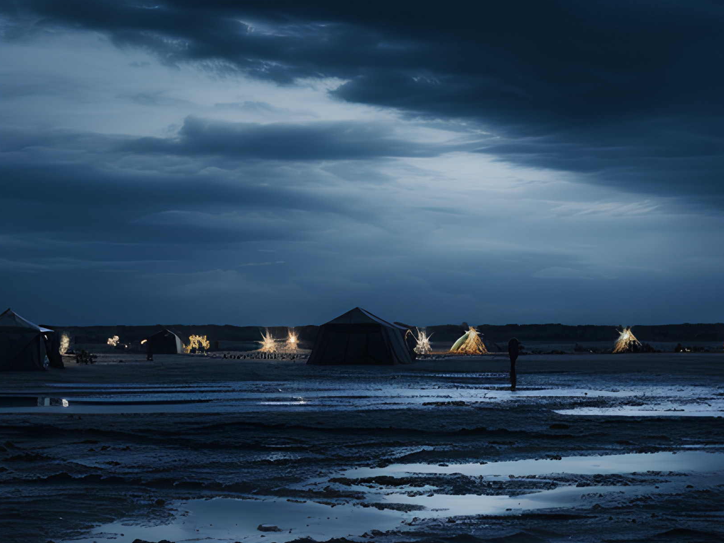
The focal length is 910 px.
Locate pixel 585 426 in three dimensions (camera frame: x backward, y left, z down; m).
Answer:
(-23.34, -5.53, 3.89)

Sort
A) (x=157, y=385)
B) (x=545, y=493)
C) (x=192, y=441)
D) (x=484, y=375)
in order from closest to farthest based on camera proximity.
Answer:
(x=545, y=493)
(x=192, y=441)
(x=157, y=385)
(x=484, y=375)

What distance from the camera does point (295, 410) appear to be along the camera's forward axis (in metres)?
27.6

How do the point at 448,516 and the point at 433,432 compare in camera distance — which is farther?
the point at 433,432

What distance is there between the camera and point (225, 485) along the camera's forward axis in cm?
1408

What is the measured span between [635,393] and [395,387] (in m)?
10.2

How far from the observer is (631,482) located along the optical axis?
14691mm

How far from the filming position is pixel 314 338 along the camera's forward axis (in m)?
67.6

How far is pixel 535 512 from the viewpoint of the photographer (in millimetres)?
12012

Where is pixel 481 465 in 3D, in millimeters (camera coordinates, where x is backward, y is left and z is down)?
(-16784, -2133, 3514)

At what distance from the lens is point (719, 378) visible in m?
46.9

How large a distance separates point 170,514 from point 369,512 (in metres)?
2.57

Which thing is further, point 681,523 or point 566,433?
point 566,433

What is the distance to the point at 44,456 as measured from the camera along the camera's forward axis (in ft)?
56.6

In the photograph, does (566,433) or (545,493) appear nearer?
(545,493)

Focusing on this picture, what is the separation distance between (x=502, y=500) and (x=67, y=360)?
64981 mm

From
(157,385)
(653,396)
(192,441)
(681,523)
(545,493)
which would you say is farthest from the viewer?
(157,385)

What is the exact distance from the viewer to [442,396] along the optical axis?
34.5m

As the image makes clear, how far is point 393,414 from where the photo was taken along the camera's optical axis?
87.3 ft

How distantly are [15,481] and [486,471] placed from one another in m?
7.80

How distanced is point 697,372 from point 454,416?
3185 centimetres

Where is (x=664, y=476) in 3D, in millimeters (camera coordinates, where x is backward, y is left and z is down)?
(-15372, -4903, 3353)

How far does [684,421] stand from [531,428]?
467cm
